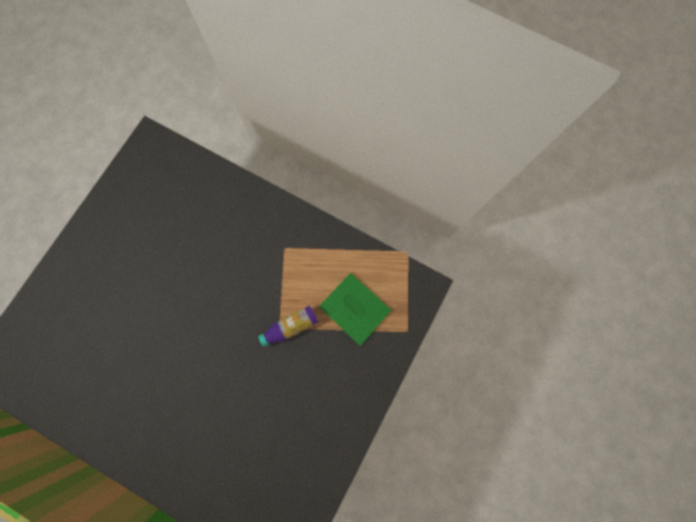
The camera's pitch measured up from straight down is 11°.
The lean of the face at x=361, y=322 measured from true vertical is 89°.
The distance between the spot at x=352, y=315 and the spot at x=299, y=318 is 14 centimeters.
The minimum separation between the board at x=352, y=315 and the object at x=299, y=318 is 2 centimeters.
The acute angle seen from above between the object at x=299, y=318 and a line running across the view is 28°.
